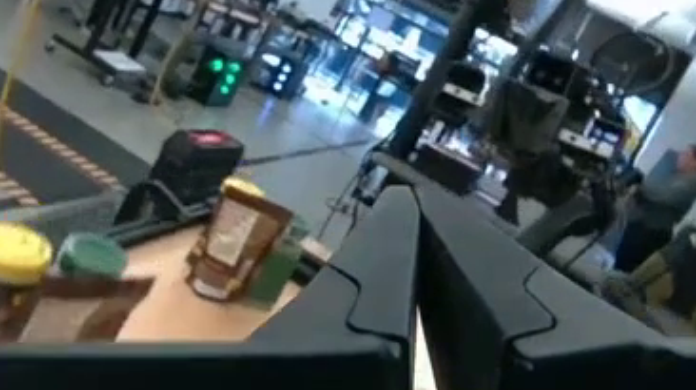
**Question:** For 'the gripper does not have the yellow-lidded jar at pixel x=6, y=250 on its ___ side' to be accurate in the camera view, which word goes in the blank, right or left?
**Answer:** Right.

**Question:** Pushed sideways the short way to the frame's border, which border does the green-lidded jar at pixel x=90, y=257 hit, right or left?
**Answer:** Left.

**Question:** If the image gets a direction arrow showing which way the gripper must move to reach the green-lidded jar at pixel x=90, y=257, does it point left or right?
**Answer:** Left.

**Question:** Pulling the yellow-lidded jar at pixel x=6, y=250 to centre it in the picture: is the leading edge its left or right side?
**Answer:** Right.

